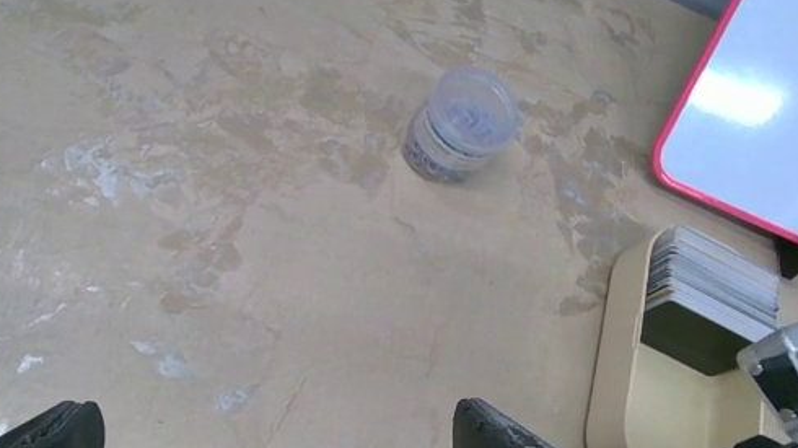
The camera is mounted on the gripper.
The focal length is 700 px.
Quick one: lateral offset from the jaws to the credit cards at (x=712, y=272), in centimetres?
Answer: right by 26.2 cm
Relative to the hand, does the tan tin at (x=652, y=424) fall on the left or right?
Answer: right
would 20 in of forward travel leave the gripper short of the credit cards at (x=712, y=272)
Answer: no
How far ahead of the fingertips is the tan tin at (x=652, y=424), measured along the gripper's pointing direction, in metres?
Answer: about 0.166 m
